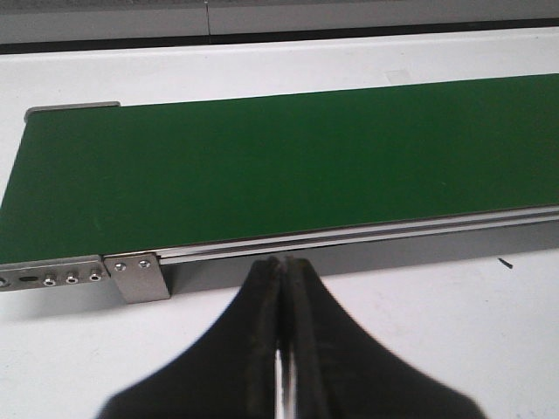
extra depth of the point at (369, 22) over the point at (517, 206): 10 inches
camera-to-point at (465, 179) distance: 13 inches
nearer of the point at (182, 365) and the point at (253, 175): the point at (182, 365)
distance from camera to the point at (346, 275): 15 inches
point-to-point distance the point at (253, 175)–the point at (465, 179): 7 inches
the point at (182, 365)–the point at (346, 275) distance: 12 inches
